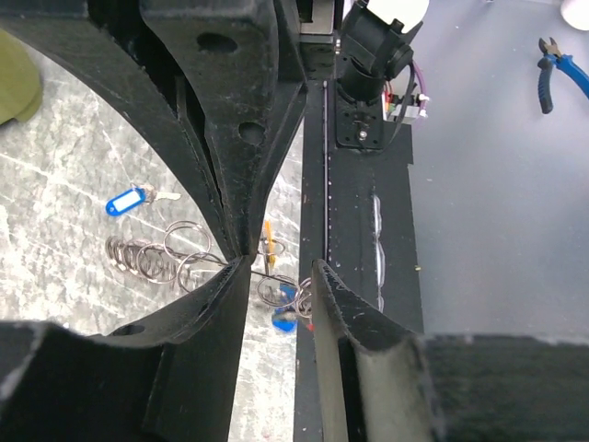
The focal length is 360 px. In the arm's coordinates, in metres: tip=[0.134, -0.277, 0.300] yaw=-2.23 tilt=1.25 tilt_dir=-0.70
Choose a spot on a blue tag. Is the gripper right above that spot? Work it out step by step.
Blue tag: pixel (133, 197)
Where the gripper would land: (259, 326)
Offset right in the picture ≈ -0.161 m
Offset up in the picture ≈ 0.147 m
Picture right, in the arm's axes = (cos(yaw), sin(yaw)) = (cos(-2.23), sin(-2.23)) = (-0.612, -0.790)
Picture up, in the arm's axes = (-sin(yaw), cos(yaw)) = (0.790, -0.612)
Move = offset right × picture right + offset up × picture up = -0.161 × (-0.612, -0.790) + 0.147 × (0.790, -0.612) = (0.215, 0.037) m
Goal = tip + move = (0.134, -0.277) + (0.215, 0.037) = (0.349, -0.240) m
Distance to move = √(0.215² + 0.037²) = 0.218 m
Lined up (within 0.02 m)? 0.218 ≥ 0.02, so no
